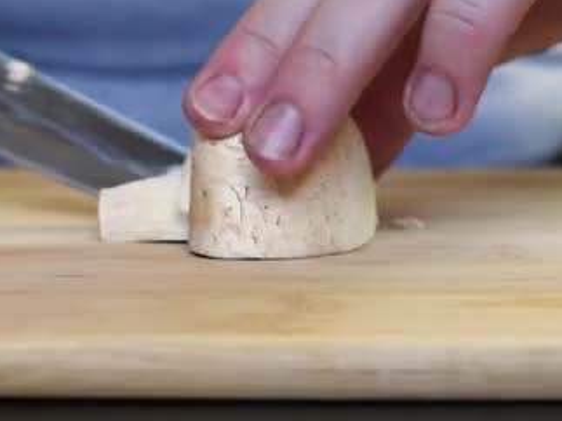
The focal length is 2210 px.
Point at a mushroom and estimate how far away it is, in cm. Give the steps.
Pixel: (253, 204)
Endpoints: (100, 211), (374, 197)
Span in the image = sqrt((374 - 100)**2 + (211 - 197)**2) = 274 px
Actual span ~ 6.5 cm
Distance from the camera = focal length * actual span / span in the image = 2210 * 6.5 / 274 = 52.4 cm
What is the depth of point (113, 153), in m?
0.577
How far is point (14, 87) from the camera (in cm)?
57.8
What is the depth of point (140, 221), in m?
0.541
